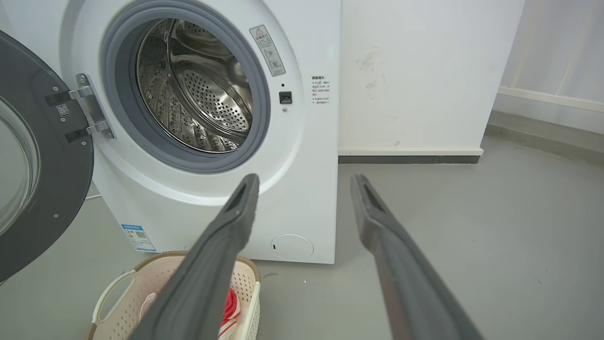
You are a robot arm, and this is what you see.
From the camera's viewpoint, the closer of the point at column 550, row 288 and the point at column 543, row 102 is the point at column 550, row 288.
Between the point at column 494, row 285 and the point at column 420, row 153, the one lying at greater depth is the point at column 420, row 153.
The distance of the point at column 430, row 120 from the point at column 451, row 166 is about 25.9 cm.
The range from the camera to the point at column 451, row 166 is 108.3 cm.
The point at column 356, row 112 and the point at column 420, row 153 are 36.3 cm apart.
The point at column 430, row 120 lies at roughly 100.6 cm from the camera.
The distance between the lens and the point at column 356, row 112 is 103.0 cm.
